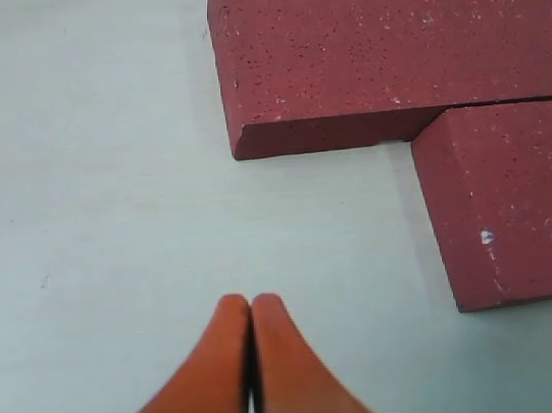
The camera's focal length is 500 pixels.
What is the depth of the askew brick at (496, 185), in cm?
30.3
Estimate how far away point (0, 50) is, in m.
0.34
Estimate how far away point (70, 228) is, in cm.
30.0
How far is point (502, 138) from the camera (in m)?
0.31
